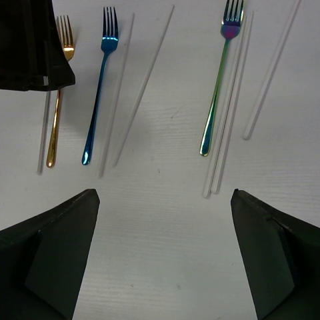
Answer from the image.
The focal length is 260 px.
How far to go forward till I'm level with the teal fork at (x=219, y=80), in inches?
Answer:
The teal fork at (x=219, y=80): 7.7 in.
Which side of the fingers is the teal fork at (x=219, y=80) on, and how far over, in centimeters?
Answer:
Around 6.6 cm right.
